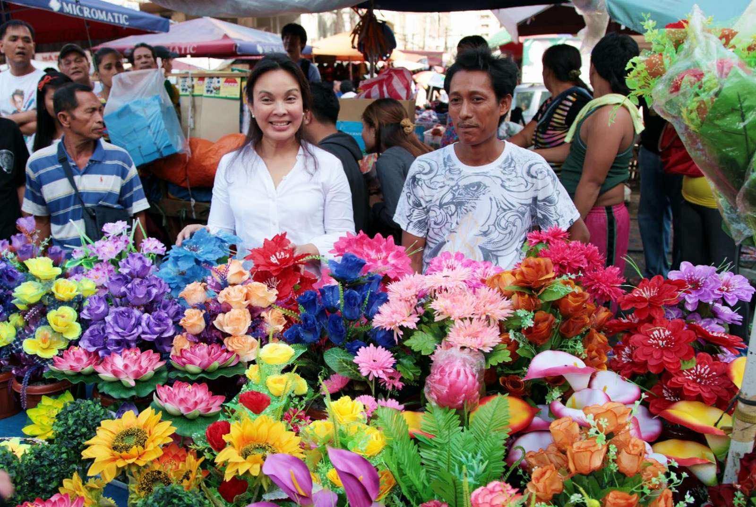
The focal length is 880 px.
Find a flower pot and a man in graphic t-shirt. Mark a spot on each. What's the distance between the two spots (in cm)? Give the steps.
Flower pot: pixel (40, 390), depth ~ 184.4 cm
Man in graphic t-shirt: pixel (482, 177), depth ~ 227.7 cm
Offset in the image plane ~ 108.9 cm
Depth offset = 227.7 - 184.4 = 43.3 cm
Total distance = sqrt(offset in the image plane**2 + depth offset**2) = sqrt(108.9**2 + 43.3**2) = 117.2 cm
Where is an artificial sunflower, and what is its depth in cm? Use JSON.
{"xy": [127, 442], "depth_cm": 148.1}
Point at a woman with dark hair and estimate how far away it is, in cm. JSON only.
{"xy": [279, 171], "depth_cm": 241.2}
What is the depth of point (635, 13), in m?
3.64
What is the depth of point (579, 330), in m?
1.67
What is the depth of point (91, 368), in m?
1.74
